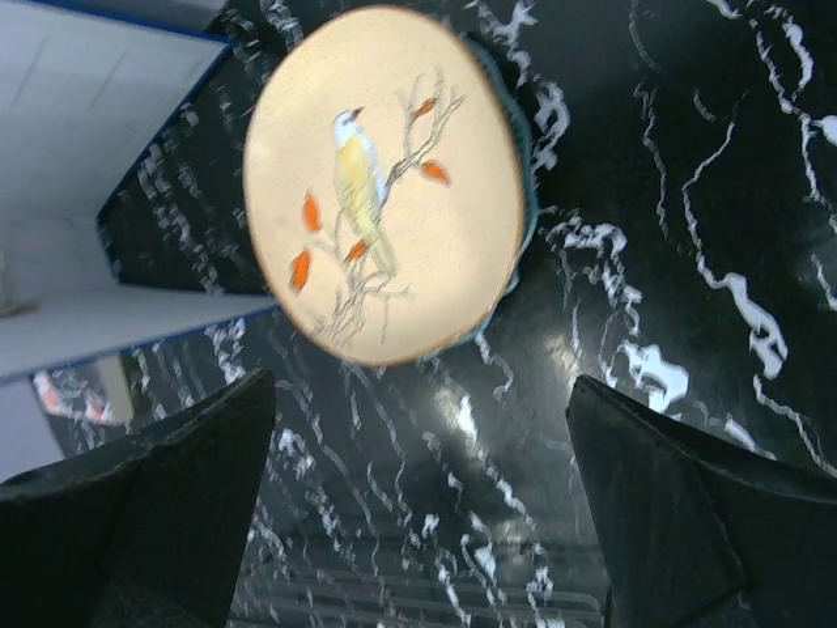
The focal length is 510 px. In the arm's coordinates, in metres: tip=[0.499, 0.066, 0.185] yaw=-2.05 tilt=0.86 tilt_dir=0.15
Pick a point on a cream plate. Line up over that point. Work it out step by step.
Cream plate: at (385, 186)
Where the gripper would land: (586, 302)
Error right in the picture ≈ -0.115 m
Error up in the picture ≈ 0.064 m
Picture right, in the arm's axes = (cos(yaw), sin(yaw)) = (cos(-2.05), sin(-2.05)) = (-0.461, -0.887)
Picture up, in the arm's axes = (-sin(yaw), cos(yaw)) = (0.887, -0.461)
Move = error right × picture right + error up × picture up = -0.115 × (-0.461, -0.887) + 0.064 × (0.887, -0.461) = (0.110, 0.073) m
Goal = tip + move = (0.499, 0.066) + (0.110, 0.073) = (0.609, 0.139) m
Length of the move = √(0.110² + 0.073²) = 0.132 m
Lined up before moving (within 0.02 m)? 0.132 ≥ 0.02, so no
